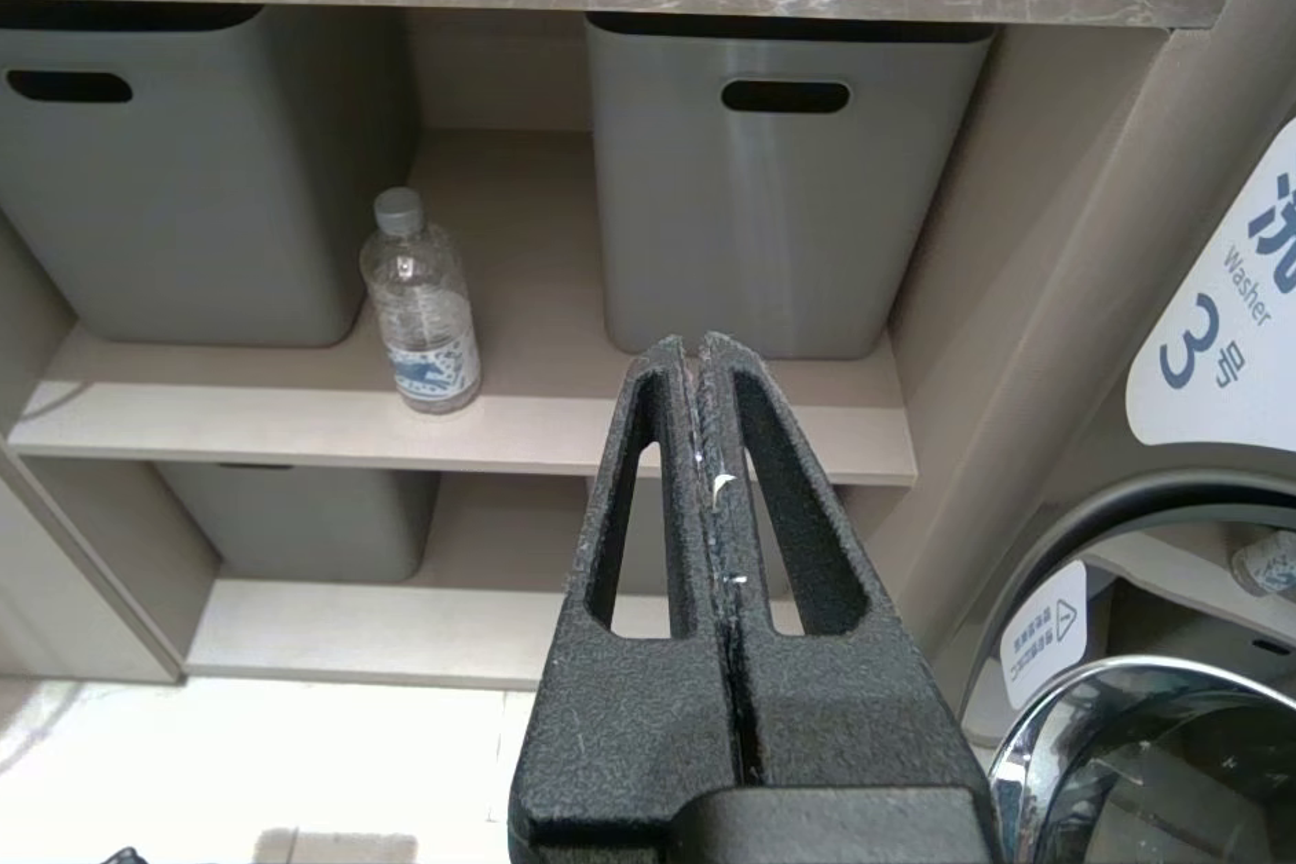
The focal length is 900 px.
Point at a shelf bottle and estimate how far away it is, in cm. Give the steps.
Location: (420, 301)
Endpoints: (374, 313), (467, 287)
Size in pixels = √((467 − 374)² + (313 − 287)²) = 97 px
Actual size ≈ 7.0 cm
Distance from the camera = focal length × actual size ÷ size in pixels = 900 × 7.0 ÷ 97 = 64.9 cm
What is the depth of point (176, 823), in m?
0.943
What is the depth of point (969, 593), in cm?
73.1
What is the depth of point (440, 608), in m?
1.076
